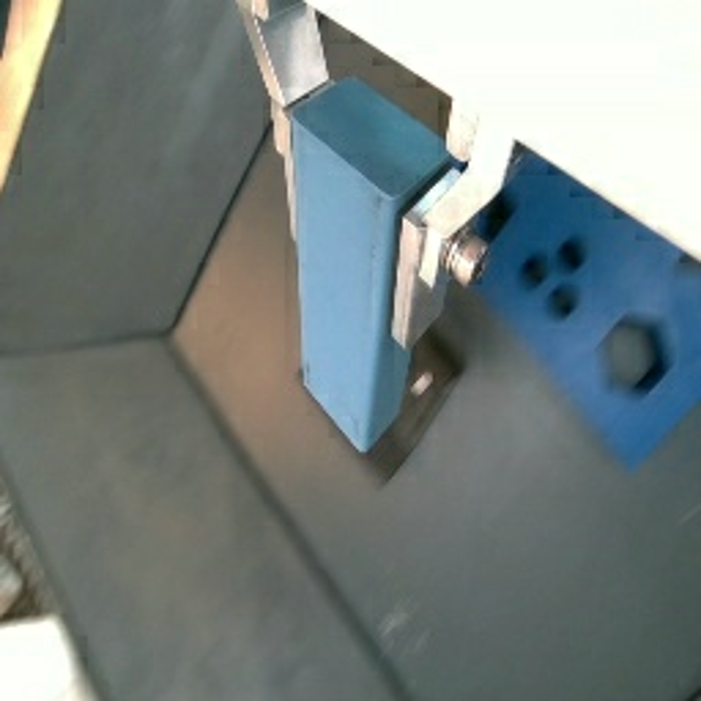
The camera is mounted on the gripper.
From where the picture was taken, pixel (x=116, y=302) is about 518 mm away.
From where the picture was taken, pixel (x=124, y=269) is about 506 mm away.
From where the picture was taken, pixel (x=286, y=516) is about 479 mm away.
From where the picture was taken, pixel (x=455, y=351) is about 399 mm away.
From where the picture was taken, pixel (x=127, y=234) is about 491 mm away.
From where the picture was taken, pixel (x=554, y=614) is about 366 mm away.
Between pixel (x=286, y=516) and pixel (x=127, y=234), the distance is 304 mm.
